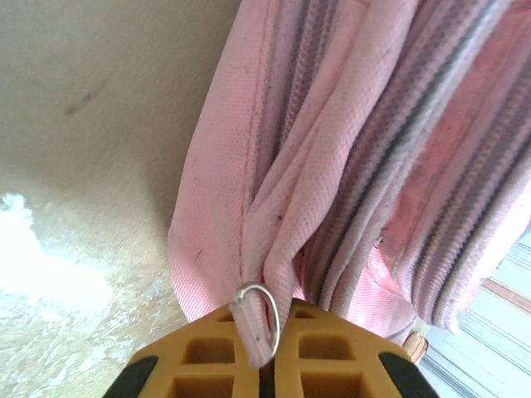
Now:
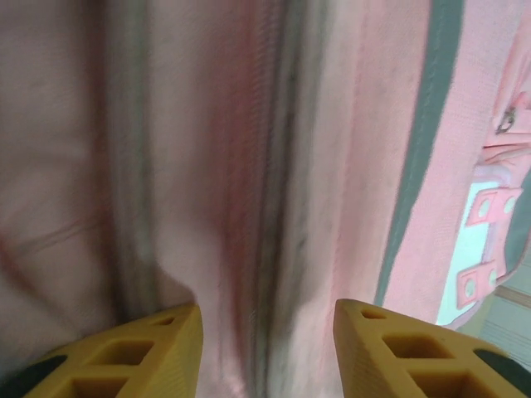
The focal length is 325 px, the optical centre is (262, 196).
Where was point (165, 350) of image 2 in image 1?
on the gripper
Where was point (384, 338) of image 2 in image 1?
on the gripper
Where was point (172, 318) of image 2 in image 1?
on the gripper
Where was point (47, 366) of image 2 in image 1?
on the gripper
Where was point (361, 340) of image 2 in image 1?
on the gripper
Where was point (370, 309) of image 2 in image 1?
on the gripper
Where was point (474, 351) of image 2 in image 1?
on the gripper
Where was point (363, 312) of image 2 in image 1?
on the gripper
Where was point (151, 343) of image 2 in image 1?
on the gripper
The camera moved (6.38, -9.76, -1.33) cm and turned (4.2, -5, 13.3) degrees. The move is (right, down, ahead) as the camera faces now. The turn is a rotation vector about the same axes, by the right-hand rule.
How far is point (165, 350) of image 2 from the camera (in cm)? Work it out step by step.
Match in image 1: it moves with the camera, so can't triangulate
Estimated depth ~ 6.6 cm
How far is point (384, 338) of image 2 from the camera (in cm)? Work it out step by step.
Match in image 1: it moves with the camera, so can't triangulate
Estimated depth ~ 7.0 cm
